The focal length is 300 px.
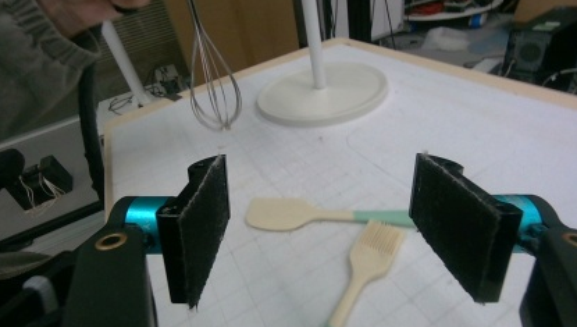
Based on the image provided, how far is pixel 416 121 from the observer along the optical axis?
378 millimetres

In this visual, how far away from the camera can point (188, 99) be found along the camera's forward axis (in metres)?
0.579

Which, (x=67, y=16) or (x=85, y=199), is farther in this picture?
(x=85, y=199)

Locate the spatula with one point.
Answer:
[301,213]

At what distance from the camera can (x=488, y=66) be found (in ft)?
5.111

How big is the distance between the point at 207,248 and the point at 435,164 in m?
0.071

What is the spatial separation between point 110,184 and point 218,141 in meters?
0.151

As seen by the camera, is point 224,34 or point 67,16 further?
point 224,34

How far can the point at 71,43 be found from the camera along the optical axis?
0.324 metres

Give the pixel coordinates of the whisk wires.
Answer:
(212, 81)

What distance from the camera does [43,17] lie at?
30.7cm

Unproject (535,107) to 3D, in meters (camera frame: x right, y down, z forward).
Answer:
(0.294, -0.066, 0.355)

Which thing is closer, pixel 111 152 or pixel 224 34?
pixel 111 152

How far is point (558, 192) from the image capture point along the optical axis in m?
0.255

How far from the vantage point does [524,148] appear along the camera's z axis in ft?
1.000

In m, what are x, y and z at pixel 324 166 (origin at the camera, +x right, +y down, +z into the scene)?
(0.041, 0.003, 0.341)

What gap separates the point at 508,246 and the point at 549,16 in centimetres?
182.6

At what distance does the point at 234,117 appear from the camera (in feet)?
1.548

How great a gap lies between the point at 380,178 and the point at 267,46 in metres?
1.897
